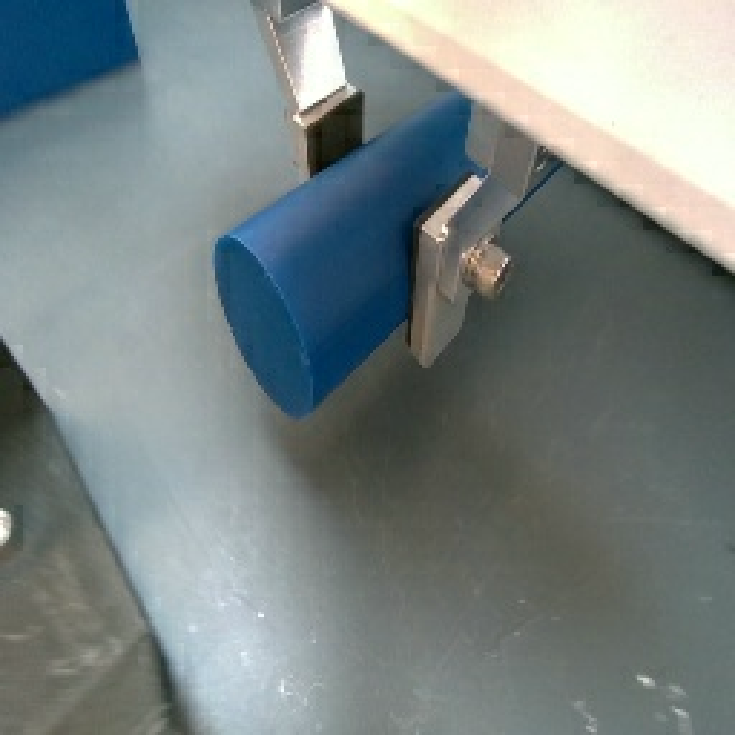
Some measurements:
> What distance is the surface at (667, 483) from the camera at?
0.156 m
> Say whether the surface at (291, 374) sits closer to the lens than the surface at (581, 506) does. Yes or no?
yes
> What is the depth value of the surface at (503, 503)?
0.149 m
